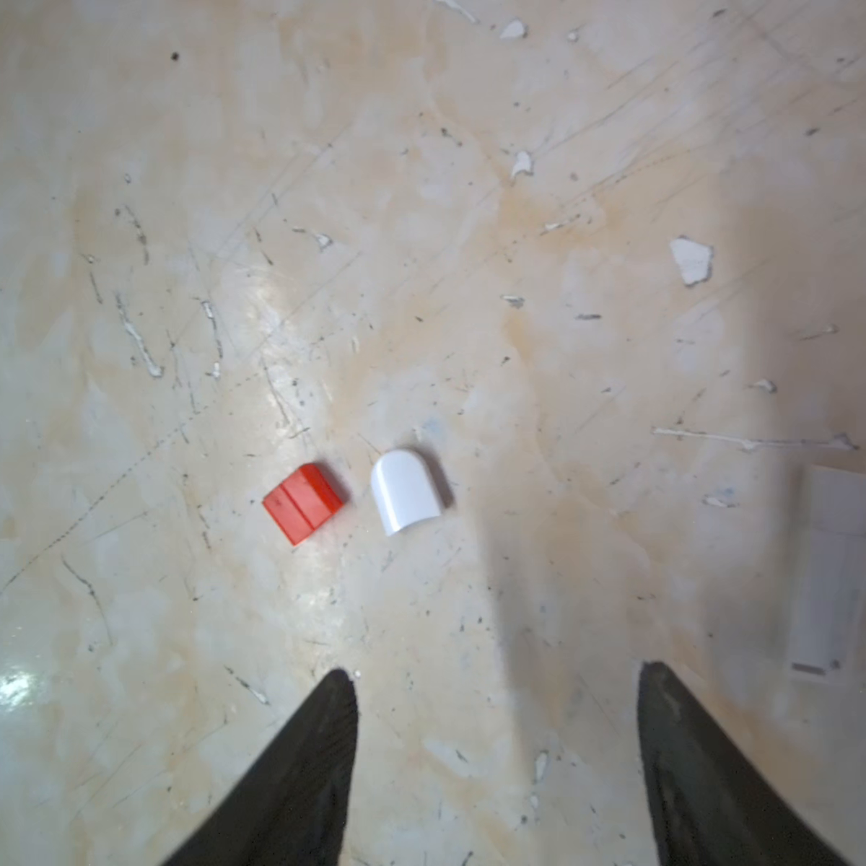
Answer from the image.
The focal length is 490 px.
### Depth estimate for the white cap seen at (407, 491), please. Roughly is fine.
approx. 5 inches

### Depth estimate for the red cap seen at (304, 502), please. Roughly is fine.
approx. 5 inches

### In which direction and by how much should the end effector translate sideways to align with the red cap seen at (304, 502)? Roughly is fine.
left 2 inches

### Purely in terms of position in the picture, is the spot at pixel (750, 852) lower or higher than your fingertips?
lower

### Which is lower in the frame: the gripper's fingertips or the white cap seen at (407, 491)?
the gripper's fingertips

